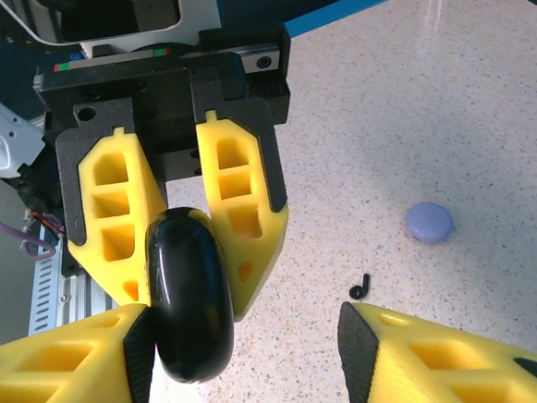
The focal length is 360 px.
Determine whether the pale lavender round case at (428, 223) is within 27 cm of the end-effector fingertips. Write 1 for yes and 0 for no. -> 0
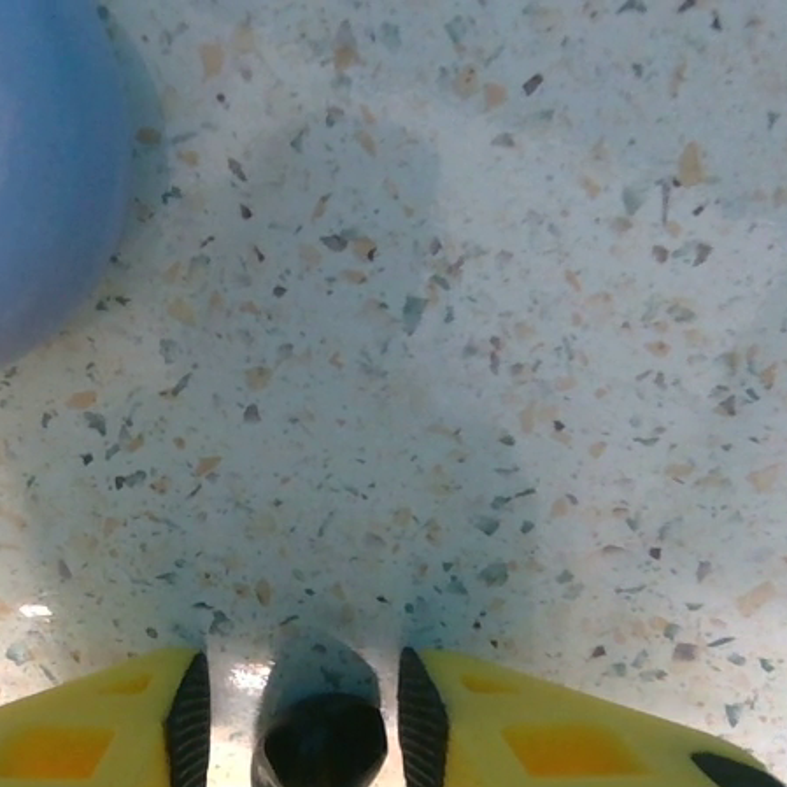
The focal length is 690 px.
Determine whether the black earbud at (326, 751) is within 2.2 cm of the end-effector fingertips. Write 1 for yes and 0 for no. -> 1
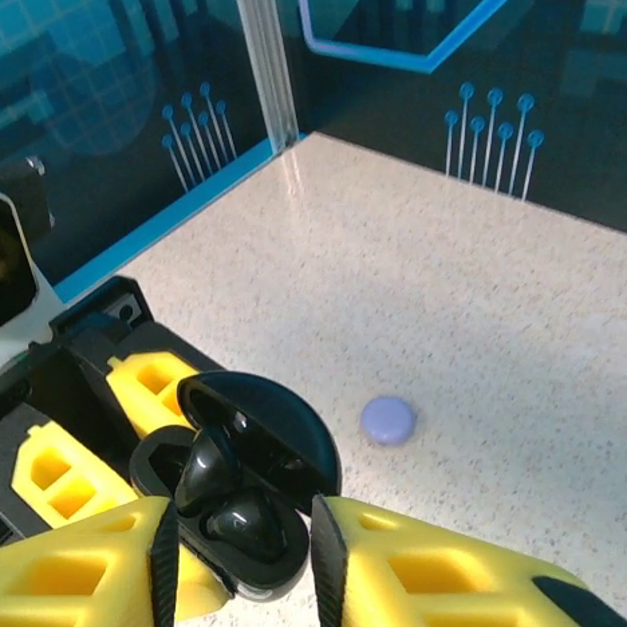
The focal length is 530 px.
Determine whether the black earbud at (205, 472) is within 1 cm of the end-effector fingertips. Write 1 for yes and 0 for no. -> 0
